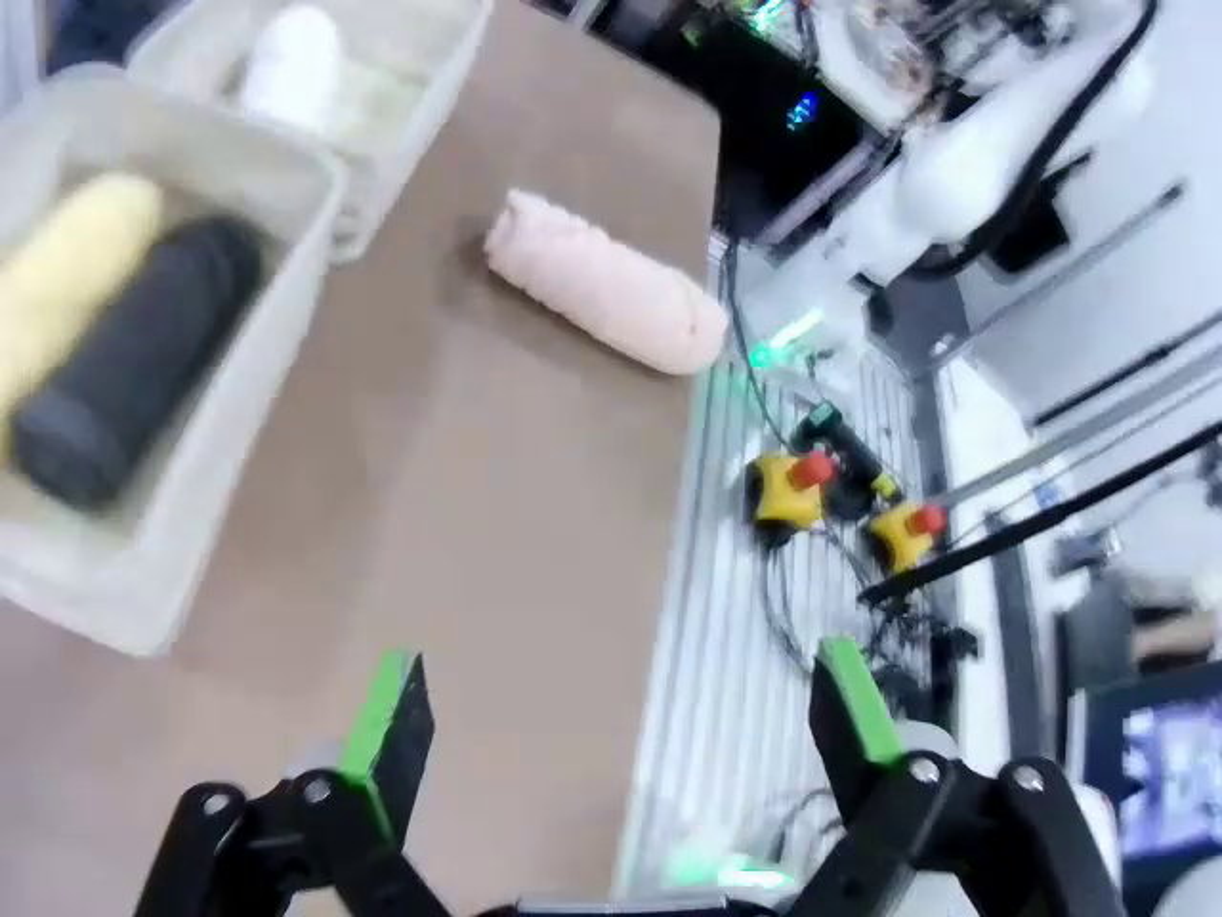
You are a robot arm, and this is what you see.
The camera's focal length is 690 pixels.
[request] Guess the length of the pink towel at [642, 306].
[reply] 21.2 cm
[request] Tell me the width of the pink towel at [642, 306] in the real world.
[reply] 7.6 cm
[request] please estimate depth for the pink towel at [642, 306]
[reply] 55.0 cm
